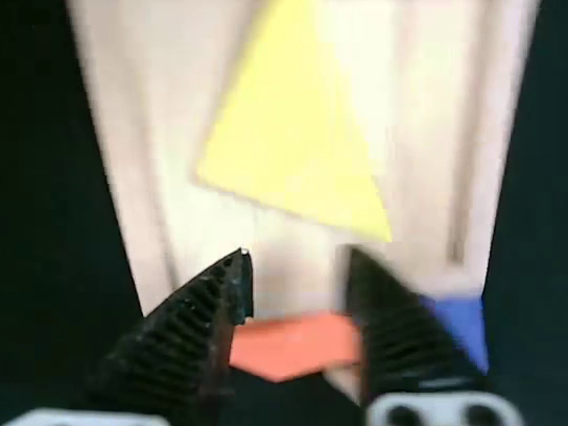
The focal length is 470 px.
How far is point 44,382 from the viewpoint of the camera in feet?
0.586

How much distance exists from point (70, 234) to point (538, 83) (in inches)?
6.45

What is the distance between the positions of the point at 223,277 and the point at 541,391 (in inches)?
7.36

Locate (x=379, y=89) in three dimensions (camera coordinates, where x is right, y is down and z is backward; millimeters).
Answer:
(30, -39, -147)

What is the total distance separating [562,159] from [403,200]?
0.208 ft

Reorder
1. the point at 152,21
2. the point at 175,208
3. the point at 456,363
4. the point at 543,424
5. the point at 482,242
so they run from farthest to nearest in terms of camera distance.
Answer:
the point at 543,424 > the point at 482,242 > the point at 175,208 > the point at 152,21 > the point at 456,363

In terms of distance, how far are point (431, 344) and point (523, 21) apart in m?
0.109

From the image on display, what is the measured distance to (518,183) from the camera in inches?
6.87

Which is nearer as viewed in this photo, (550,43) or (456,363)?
(456,363)

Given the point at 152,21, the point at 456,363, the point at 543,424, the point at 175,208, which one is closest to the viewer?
the point at 456,363

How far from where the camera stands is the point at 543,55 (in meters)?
0.156

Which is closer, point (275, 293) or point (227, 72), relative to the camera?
point (227, 72)

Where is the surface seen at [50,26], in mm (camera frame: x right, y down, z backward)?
(-63, -50, -129)

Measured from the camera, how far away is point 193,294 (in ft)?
0.367

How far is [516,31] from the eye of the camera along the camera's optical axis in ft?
0.474

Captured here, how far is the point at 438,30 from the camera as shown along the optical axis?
0.142m

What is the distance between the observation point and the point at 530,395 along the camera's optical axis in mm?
226

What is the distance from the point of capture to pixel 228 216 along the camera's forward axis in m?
0.158

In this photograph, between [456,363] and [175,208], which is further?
[175,208]

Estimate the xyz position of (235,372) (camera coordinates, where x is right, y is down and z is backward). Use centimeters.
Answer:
(-1.9, 6.3, -19.0)

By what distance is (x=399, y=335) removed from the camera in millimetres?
97

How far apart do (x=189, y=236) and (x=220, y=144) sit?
0.034 meters
